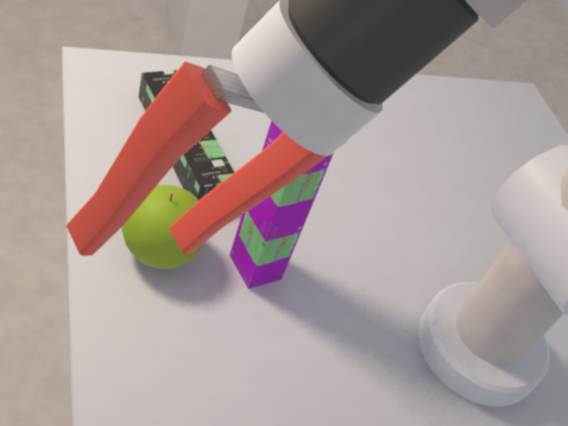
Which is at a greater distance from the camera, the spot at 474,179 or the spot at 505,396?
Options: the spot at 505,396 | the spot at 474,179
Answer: the spot at 474,179
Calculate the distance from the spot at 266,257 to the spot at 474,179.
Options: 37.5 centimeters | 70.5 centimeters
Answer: 37.5 centimeters
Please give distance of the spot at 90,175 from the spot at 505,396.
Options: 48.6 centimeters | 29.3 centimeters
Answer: 48.6 centimeters
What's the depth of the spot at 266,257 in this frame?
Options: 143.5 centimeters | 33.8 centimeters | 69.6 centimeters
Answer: 69.6 centimeters
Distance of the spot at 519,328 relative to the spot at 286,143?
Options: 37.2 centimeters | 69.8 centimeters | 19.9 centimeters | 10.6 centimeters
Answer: 37.2 centimeters
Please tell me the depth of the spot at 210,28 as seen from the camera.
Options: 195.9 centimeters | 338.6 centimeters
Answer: 195.9 centimeters
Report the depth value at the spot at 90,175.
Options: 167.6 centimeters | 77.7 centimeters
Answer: 77.7 centimeters
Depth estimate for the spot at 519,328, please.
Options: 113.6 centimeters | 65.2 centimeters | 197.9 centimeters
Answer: 65.2 centimeters
